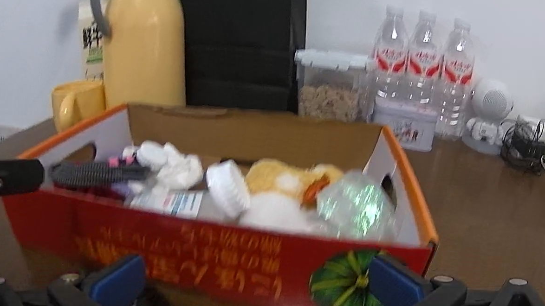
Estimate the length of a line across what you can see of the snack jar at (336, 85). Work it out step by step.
Real size ≈ 12.2 cm
Endpoints: (298, 85), (372, 85)
Size in the image = 372 − 298 = 74 px
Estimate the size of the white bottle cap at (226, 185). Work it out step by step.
Real size ≈ 4.0 cm
Endpoints: (219, 164), (238, 216)
Size in the image = √((238 − 219)² + (216 − 164)²) = 55 px
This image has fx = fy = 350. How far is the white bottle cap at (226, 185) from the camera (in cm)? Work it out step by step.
Distance from the camera = focal length × real size ÷ size in the image = 350 × 4.0 ÷ 55 = 25.5 cm
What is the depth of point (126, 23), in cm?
46.1
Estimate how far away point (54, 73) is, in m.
0.879
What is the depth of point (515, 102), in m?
0.533
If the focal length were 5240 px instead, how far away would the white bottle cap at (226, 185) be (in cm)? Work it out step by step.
Distance from the camera = focal length × real size ÷ size in the image = 5240 × 4.0 ÷ 55 = 381.1 cm
